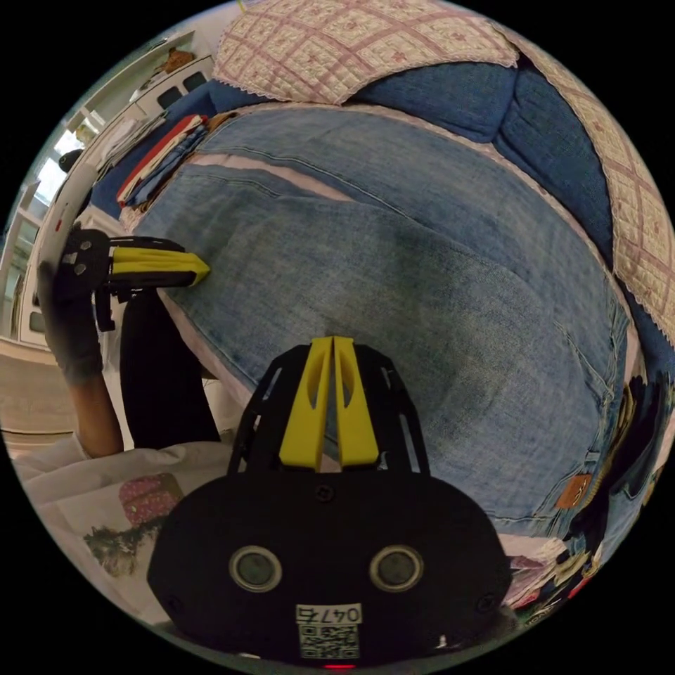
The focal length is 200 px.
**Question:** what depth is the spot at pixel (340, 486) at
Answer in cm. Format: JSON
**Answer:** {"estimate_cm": 4.7}

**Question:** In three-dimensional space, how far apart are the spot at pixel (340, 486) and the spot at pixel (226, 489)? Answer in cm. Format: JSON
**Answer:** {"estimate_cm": 3.3}

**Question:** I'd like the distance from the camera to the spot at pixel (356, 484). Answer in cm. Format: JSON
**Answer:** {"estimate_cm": 4.7}

